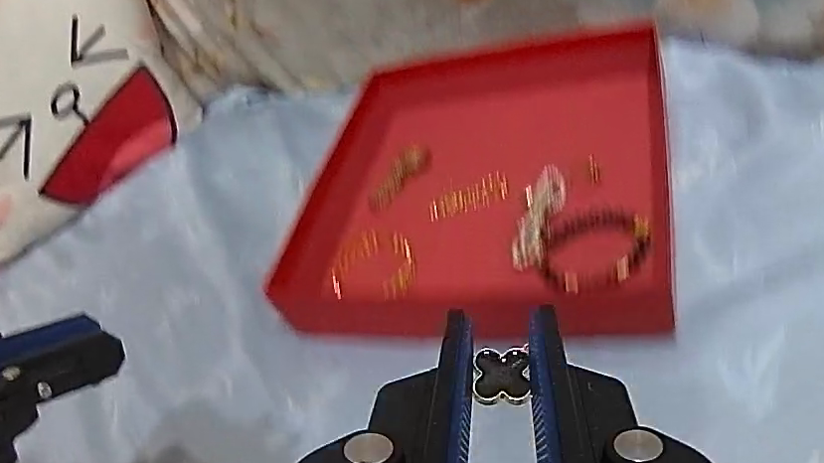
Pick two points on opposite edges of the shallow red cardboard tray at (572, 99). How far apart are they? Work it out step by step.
Actual size ≈ 24.9 cm
Edges: (309, 192), (668, 178)
Size in the image = √((668 - 309)² + (192 - 178)²) = 359 px
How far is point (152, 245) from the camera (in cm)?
50.3
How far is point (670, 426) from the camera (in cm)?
28.0
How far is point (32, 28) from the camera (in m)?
0.53
